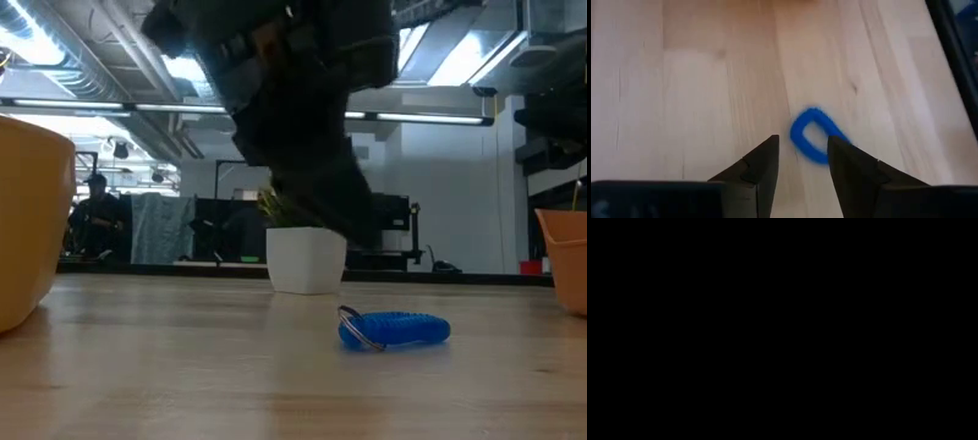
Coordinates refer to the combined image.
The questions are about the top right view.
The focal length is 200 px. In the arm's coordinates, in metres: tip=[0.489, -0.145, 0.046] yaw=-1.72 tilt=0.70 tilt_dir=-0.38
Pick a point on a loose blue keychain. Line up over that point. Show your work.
Loose blue keychain: pixel (816, 134)
Going straight down, the gripper lands at: (788, 154)
Error right in the image ≈ 0.023 m
Error up in the image ≈ 0.016 m
Image right, in the arm's axes = (cos(yaw), sin(yaw)) = (cos(-1.72), sin(-1.72)) = (-0.149, -0.989)
Image up, in the arm's axes = (-sin(yaw), cos(yaw)) = (0.989, -0.149)
Move = error right × image right + error up × image up = 0.023 × (-0.149, -0.989) + 0.016 × (0.989, -0.149) = (0.012, -0.025) m
New position = tip + move = (0.489, -0.145) + (0.012, -0.025) = (0.501, -0.170) m
Distance to move = √(0.012² + (-0.025)²) = 0.028 m
Lined up to begin with (within 0.02 m)? 0.028 ≥ 0.02, so no
